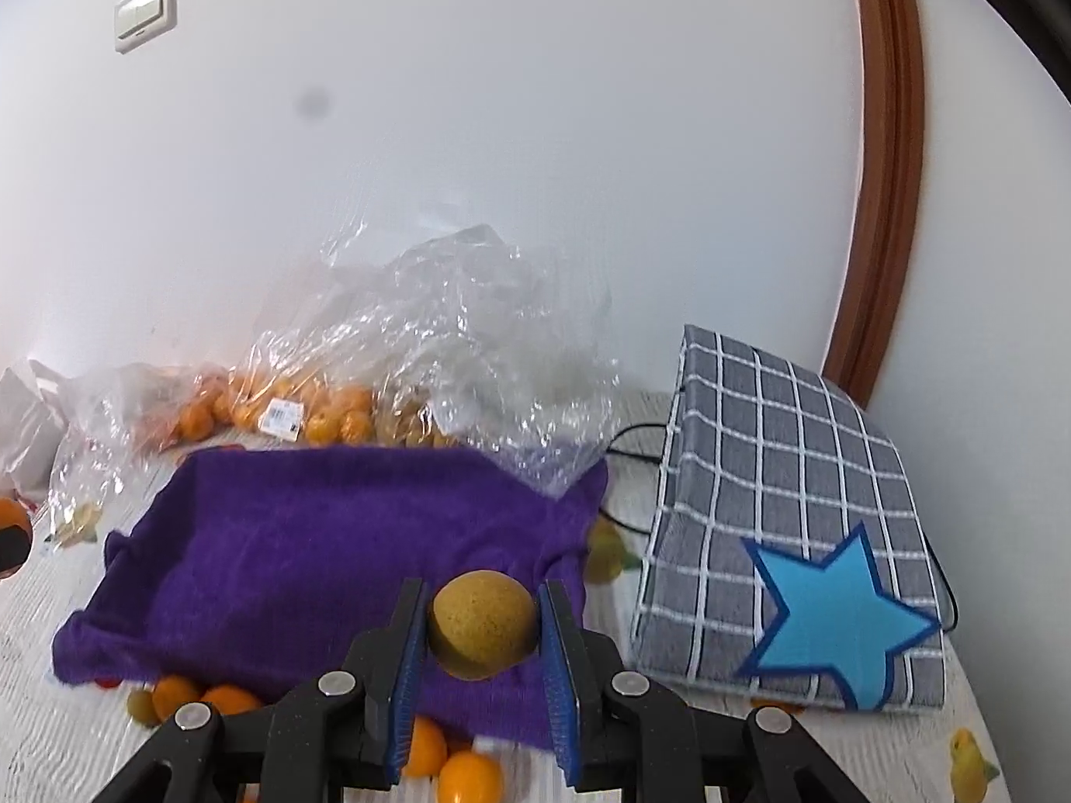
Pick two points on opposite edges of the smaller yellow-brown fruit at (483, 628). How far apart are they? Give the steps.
Physical size ~ 2.8 cm
Endpoints: (481, 569), (485, 679)
Size in the image = sqrt((485 - 481)**2 + (679 - 569)**2) = 110 px
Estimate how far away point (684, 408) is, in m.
0.361
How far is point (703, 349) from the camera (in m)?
0.391
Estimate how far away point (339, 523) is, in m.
0.359
